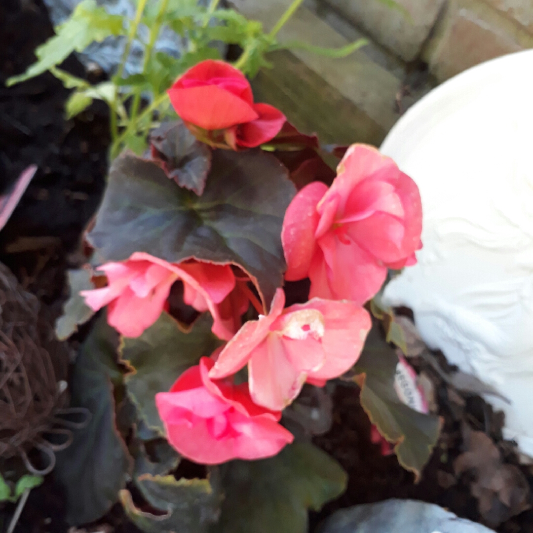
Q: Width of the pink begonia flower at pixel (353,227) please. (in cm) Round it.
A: Approximately 7 cm.
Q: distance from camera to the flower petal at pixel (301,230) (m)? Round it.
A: 0.30 m or so.
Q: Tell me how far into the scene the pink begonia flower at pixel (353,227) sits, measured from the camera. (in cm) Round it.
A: Estimated at 31 cm.
